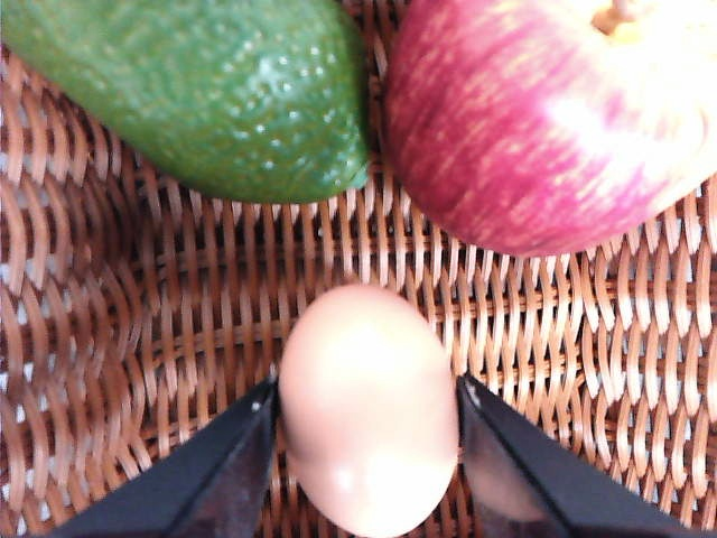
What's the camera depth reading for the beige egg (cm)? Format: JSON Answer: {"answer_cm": 10.9}
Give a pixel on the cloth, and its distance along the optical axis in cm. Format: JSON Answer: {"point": null, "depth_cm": null}
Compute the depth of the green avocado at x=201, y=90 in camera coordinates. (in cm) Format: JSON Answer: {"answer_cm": 8.8}
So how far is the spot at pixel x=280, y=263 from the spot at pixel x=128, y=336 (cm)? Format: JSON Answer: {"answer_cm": 4.3}
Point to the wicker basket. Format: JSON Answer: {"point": [168, 336]}
